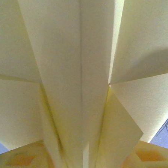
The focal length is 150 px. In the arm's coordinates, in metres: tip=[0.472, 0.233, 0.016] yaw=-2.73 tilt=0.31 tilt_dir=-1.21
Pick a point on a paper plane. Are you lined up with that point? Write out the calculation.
Paper plane: at (83, 72)
Where the gripper would land: (86, 143)
Offset right in the picture: about -0.001 m
Offset up in the picture: about 0.045 m
Picture right, in the arm's axes = (cos(yaw), sin(yaw)) = (cos(-2.73), sin(-2.73)) = (-0.916, -0.400)
Picture up, in the arm's axes = (-sin(yaw), cos(yaw)) = (0.400, -0.916)
Move = offset right * picture right + offset up * picture up = -0.001 * (-0.916, -0.400) + 0.045 * (0.400, -0.916) = (0.019, -0.041) m
Goal = tip + move = (0.472, 0.233) + (0.019, -0.041) = (0.491, 0.192) m
Distance to move = sqrt(0.019^2 + (-0.041)^2) = 0.045 m
Lined up (within 0.02 m)? 0.045 >= 0.02, so no
